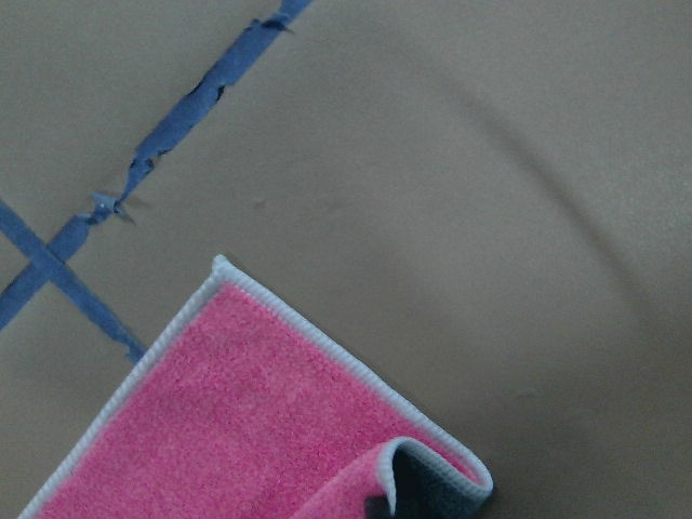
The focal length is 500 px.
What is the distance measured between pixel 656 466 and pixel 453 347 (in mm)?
94

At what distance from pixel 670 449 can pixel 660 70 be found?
0.470ft

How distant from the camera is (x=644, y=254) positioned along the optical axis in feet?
0.60

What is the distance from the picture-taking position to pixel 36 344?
208mm

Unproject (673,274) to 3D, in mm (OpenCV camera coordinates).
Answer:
(120, 6, 184)

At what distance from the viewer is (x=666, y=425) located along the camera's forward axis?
0.19 metres

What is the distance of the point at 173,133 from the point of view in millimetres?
189

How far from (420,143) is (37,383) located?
0.613 ft

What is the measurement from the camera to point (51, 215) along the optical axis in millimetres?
198

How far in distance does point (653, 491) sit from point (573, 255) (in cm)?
10.3

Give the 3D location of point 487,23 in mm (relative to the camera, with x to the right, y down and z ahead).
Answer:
(49, -82, 174)

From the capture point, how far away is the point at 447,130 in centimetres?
18.1

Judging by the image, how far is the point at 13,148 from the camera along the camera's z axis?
0.20 m

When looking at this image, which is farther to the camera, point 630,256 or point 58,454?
point 58,454

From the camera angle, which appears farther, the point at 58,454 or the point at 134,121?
the point at 58,454

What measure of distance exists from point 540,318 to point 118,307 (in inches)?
6.56

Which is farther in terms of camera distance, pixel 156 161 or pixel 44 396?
pixel 44 396

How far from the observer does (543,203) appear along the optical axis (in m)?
0.18

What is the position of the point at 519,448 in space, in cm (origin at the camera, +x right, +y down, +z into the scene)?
(6.9, 7.6, 20.0)

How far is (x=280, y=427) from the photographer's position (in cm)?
20.4

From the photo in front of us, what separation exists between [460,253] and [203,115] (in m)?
0.11
